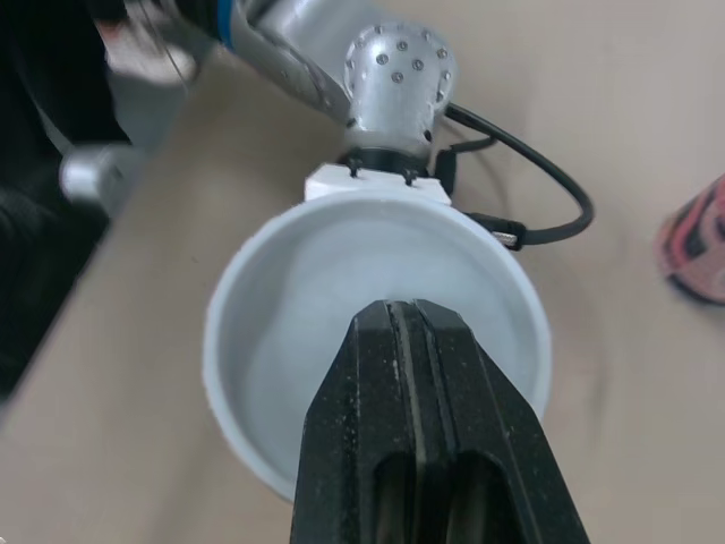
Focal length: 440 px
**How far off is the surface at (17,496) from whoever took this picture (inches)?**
7.4 inches

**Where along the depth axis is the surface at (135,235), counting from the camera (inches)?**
9.6 inches

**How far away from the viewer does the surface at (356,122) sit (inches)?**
8.0 inches

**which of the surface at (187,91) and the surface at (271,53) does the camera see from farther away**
the surface at (187,91)

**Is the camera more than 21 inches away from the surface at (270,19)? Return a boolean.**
false

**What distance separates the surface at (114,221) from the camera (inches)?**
9.7 inches

